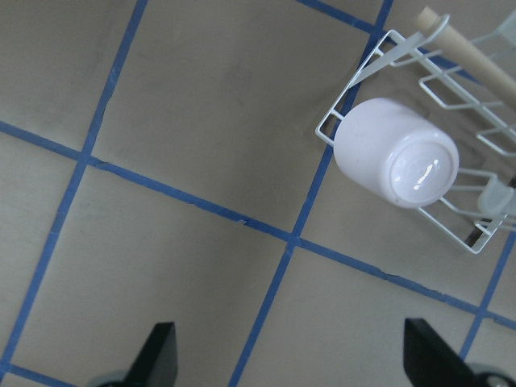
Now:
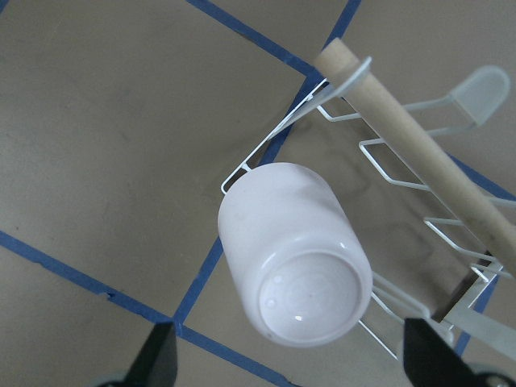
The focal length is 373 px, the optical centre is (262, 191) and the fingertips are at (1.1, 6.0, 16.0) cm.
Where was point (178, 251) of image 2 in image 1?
[290, 183]
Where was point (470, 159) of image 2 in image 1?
[514, 69]
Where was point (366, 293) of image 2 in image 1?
[456, 165]
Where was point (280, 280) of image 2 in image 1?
[401, 165]
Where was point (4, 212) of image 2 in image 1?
[165, 170]
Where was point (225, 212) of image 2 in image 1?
[343, 138]
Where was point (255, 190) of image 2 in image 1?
[367, 118]
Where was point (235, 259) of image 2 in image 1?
[366, 159]
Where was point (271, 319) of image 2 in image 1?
[398, 189]
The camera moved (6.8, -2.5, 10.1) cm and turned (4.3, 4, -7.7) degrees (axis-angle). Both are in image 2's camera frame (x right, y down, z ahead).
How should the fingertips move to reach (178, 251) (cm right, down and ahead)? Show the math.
Match in image 1: (290, 183)
Lens distortion: small
Corrected for the turn = (290, 183) rotated by (-4.3, -4, 7.7) degrees = (263, 213)
Shift in x = 263 − 178 = 85 px
Pixels from centre = 263 − 262 = 1 px
Depth = (focal length × move right − pixels from centre × move ahead) ÷ shift = (373 × 6.8 − 1 × 10.1) ÷ 85 = (2536.4 − 10.1) ÷ 85 = 2526.3 ÷ 85 = 29.7 cm
Right of the camera = (x − centre x) × depth ÷ focal length = (178 − 262) × 29.7 ÷ 373 = -6.7 cm
Down from the camera = (y − centre y) × depth ÷ focal length = (251 − 191) × 29.7 ÷ 373 = 4.8 cm
From the fingertips = (right, down, depth) − fingertips = (-6.7, 4.8, 29.7) − (1.1, 6.0, 16.0) = (-7.8, -1.2, 13.7) cm
If I closed now, would that point be between the fingertips? no
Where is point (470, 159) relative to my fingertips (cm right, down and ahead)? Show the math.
Match in image 1: (514, 69)
Lens distortion: too large to triangulate
Estimated depth ≈ 32.9 cm
Right of the camera = (x − centre x) × depth ÷ focal length = (470 − 262) × 32.9 ÷ 373 = 18.3 cm
Down from the camera = (y − centre y) × depth ÷ focal length = (159 − 191) × 32.9 ÷ 373 = -2.8 cm
From the fingertips = (right, down, depth) − fingertips = (18.3, -2.8, 32.9) − (1.1, 6.0, 16.0) = (17.2, -8.8, 16.9) cm
If I closed now, would that point be between the fingertips? no
